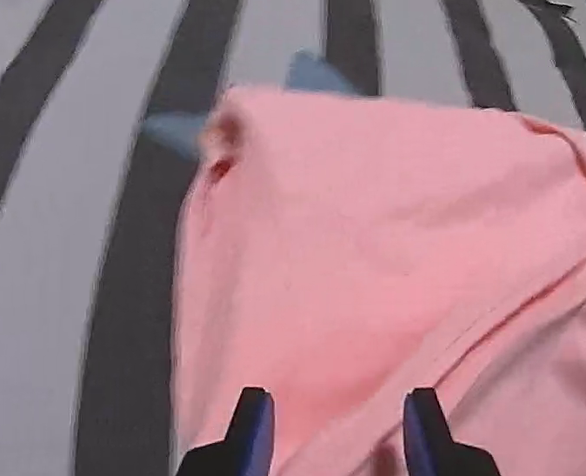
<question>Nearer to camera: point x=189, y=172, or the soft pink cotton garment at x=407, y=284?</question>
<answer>Going with the soft pink cotton garment at x=407, y=284.</answer>
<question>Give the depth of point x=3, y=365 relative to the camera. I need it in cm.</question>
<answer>Looks like 20.1 cm.</answer>
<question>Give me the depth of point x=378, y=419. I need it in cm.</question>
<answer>That's 15.3 cm.</answer>
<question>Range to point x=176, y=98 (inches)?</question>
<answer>11.9 in from the camera.</answer>
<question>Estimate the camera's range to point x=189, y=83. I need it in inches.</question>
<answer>Roughly 12.2 in from the viewpoint.</answer>
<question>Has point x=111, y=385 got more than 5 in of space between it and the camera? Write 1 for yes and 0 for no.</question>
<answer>1</answer>
